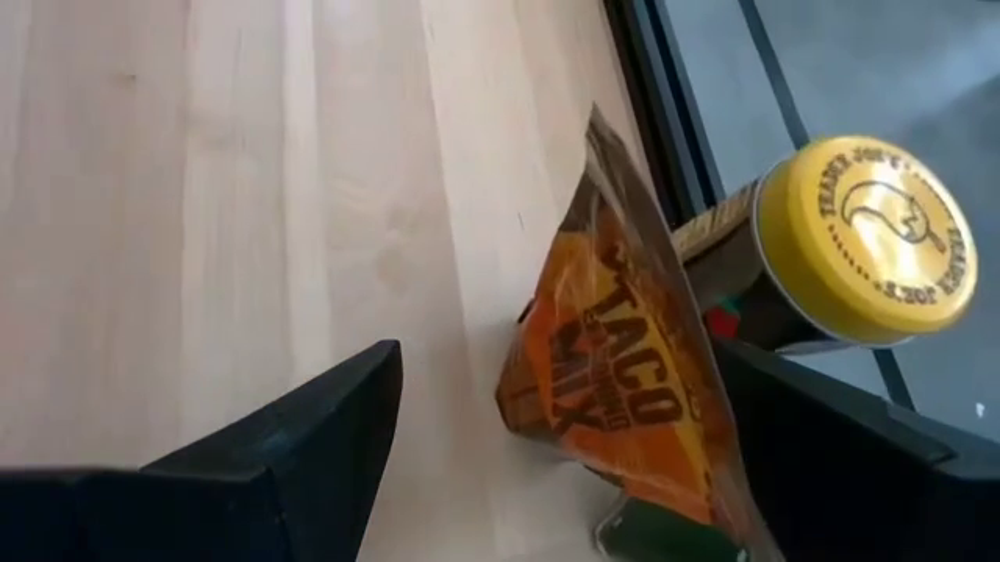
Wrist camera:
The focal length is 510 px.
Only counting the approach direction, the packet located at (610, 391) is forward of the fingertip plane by 0.006 meters.
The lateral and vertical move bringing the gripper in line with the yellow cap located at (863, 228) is 0.068 meters to the right and 0.028 meters up.
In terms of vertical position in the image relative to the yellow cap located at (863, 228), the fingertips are further down.
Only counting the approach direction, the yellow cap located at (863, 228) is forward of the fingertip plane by 0.009 meters.
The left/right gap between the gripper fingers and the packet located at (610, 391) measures 0.016 meters to the right.
